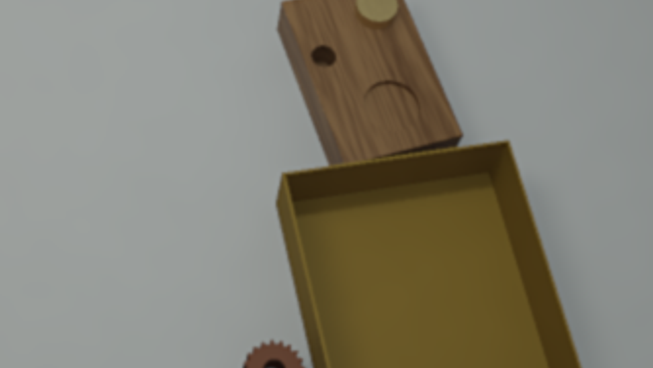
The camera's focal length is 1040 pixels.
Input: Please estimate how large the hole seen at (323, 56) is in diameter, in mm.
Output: 19 millimeters.
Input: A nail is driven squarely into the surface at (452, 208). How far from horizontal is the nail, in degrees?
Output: 90°.
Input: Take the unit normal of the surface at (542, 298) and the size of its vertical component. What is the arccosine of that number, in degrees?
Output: 90°.
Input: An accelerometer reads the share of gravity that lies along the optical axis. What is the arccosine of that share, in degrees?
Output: 27°.
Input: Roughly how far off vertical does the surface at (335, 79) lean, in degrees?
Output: 90°.
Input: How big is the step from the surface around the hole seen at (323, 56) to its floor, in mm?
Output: 22 millimeters.
